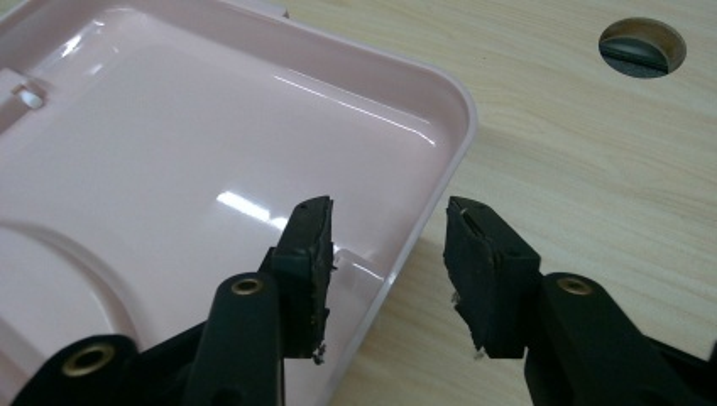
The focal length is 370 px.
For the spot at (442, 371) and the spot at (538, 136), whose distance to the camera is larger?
the spot at (538, 136)
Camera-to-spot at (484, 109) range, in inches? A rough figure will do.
~9 inches
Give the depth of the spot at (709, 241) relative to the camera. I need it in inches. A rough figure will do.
~8 inches
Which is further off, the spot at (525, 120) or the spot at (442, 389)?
the spot at (525, 120)
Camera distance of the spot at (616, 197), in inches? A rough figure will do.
~8 inches
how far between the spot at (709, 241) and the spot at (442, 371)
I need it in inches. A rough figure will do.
~6 inches
